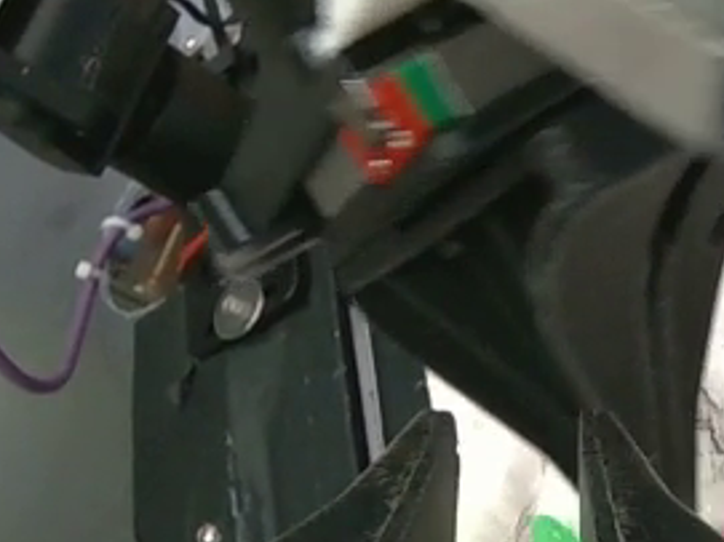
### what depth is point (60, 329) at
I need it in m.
roughly 0.594 metres

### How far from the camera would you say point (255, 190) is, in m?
roughly 0.166 metres

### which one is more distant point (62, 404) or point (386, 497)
point (62, 404)

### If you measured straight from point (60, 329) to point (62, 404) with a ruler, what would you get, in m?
roughly 0.050 metres

